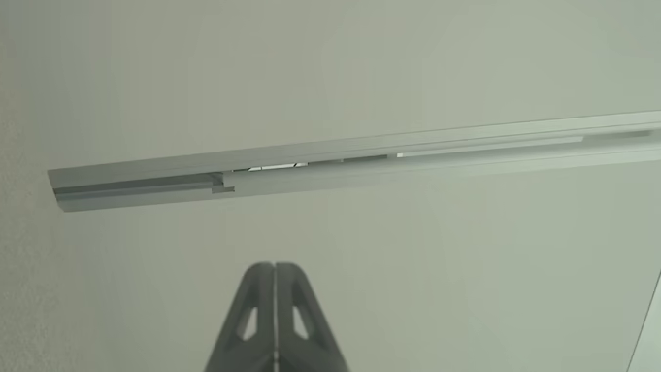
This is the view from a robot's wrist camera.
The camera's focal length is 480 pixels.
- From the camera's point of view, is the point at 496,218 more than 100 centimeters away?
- Nope
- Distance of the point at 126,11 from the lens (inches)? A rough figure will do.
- The camera is 23 inches from the point at 126,11.
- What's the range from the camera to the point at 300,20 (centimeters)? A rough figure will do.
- Roughly 64 centimeters.
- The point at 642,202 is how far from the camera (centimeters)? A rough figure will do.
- Approximately 85 centimeters.
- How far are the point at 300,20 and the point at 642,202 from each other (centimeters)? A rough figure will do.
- roughly 65 centimeters
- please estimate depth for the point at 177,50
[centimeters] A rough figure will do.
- Looks like 62 centimeters.
